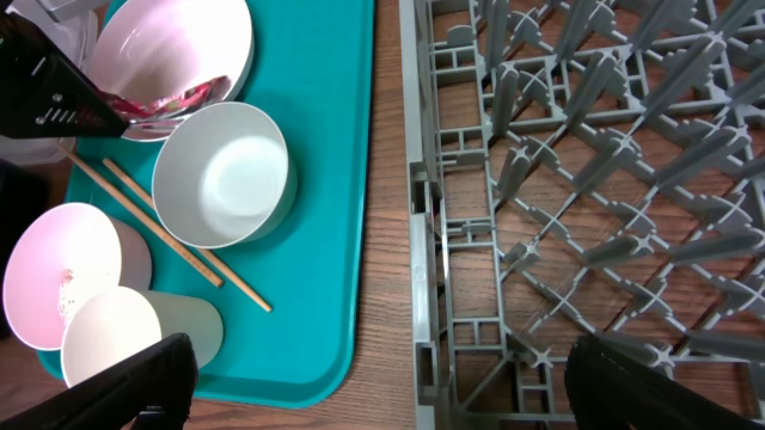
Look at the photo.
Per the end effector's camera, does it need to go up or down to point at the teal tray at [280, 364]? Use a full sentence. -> Pointing the TCP at the teal tray means moving it in the image down.
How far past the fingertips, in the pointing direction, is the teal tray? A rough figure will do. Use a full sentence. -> The approach depth from the fingertips to the teal tray is about 16 cm.
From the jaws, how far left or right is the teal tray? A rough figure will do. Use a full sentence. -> To line the gripper up with the teal tray, it needs to move 8 cm to the left.
